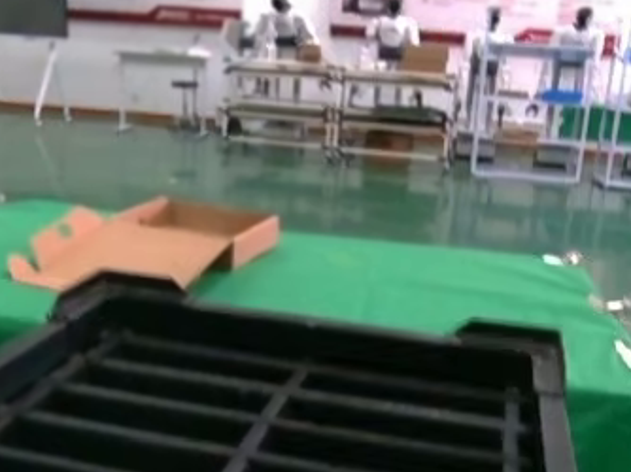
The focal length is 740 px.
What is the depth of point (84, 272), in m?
1.092
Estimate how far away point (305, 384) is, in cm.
47.9
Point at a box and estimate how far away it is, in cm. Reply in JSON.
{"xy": [172, 240], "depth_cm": 121.3}
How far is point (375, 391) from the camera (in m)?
0.479
